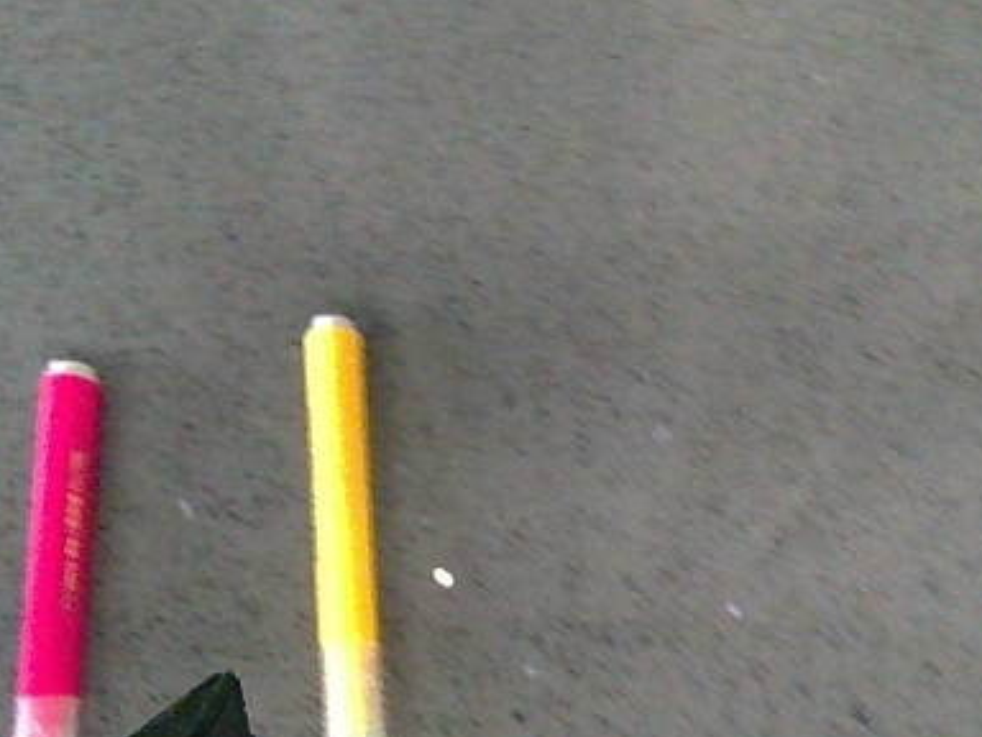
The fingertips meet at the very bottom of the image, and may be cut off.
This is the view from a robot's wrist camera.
Is the pink pen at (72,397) positioned to the left or right of the gripper in this frame? Answer: left
Along the gripper's axis, how far is the pink pen ahead of the jaws, in mm? Digits only. Answer: 197
